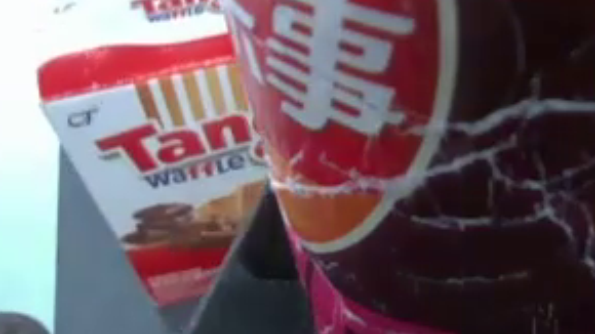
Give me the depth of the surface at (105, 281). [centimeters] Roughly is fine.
32 cm
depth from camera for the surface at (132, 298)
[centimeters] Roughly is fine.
32 cm
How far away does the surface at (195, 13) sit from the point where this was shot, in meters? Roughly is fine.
0.22 m
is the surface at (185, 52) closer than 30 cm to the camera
yes
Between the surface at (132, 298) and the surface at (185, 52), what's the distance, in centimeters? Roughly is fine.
15 cm
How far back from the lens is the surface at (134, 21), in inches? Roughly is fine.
9 in
